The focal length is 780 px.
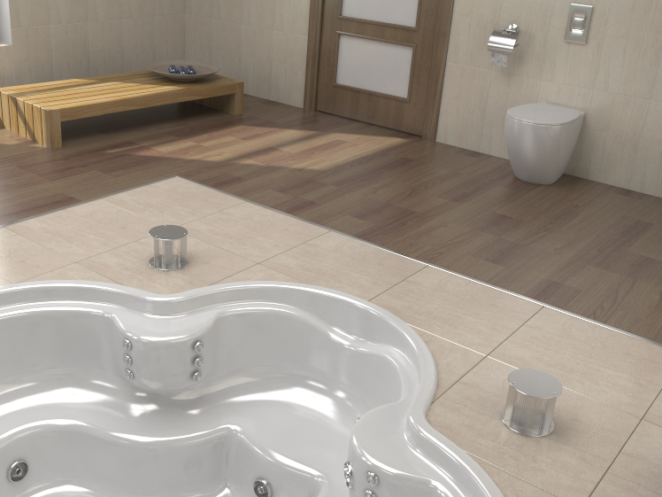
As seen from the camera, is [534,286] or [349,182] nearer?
[534,286]

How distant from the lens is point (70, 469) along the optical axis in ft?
9.14

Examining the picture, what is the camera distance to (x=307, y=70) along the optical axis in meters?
5.43

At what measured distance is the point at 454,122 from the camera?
4.90m

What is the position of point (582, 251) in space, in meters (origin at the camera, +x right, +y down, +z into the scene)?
(1.11, 0.01, 3.52)

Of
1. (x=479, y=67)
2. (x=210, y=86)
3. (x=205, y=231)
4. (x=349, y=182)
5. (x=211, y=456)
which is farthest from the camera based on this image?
(x=210, y=86)

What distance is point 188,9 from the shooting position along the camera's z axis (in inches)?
235

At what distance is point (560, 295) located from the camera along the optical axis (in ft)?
10.1

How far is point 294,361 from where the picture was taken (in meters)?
2.98

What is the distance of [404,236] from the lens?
11.5 feet

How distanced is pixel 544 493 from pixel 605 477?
195mm

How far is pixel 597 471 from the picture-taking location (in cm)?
212

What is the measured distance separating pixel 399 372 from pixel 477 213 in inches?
58.3

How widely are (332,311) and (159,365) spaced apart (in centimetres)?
66

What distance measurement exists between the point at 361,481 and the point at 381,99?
341 centimetres

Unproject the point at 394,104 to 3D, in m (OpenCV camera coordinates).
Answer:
(0.41, -0.94, 5.14)

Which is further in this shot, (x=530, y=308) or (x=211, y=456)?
(x=530, y=308)

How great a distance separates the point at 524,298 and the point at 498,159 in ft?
6.21

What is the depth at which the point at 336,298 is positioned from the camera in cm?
289

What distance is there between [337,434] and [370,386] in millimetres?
205

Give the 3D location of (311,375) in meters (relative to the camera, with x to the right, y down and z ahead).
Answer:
(-0.08, 0.48, 2.98)

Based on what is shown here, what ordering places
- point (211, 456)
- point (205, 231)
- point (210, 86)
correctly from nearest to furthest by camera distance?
1. point (211, 456)
2. point (205, 231)
3. point (210, 86)

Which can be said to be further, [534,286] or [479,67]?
[479,67]
